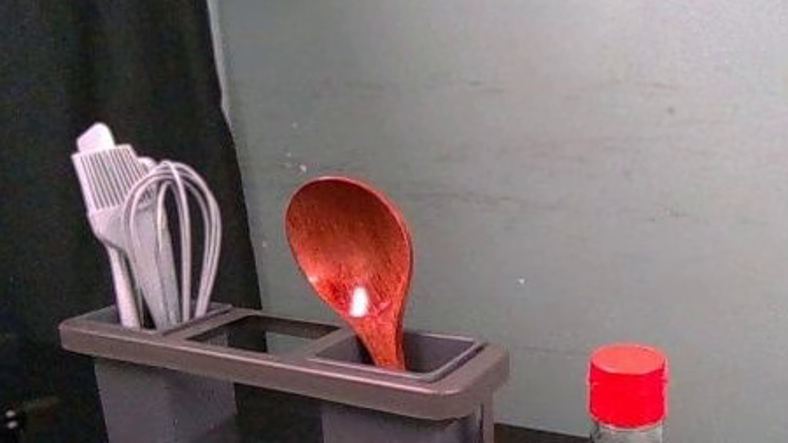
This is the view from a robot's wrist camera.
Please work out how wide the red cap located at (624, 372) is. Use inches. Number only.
1.1
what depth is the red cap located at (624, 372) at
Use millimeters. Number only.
249
